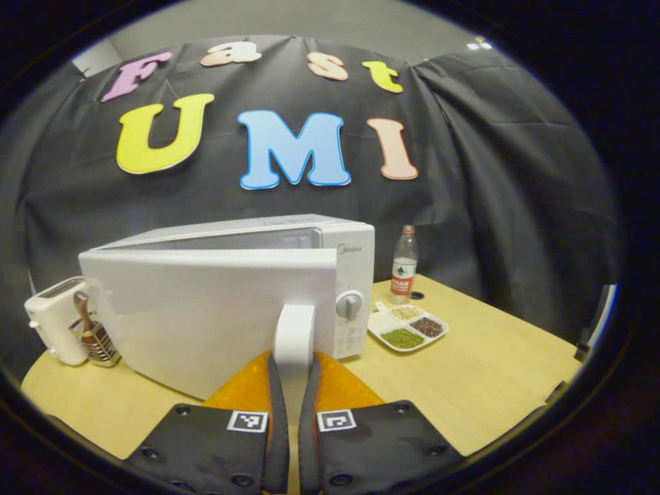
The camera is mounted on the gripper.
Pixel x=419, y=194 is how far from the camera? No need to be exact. Around 82cm.
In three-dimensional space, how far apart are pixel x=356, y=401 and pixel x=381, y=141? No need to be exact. Somewhere around 89cm.
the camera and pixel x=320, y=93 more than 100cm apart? no
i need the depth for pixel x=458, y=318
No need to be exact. That's 47cm.
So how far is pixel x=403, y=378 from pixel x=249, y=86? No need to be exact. Somewhere around 100cm.
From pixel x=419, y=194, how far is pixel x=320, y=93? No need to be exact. Roughly 59cm.
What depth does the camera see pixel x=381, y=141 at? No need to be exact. Approximately 75cm.
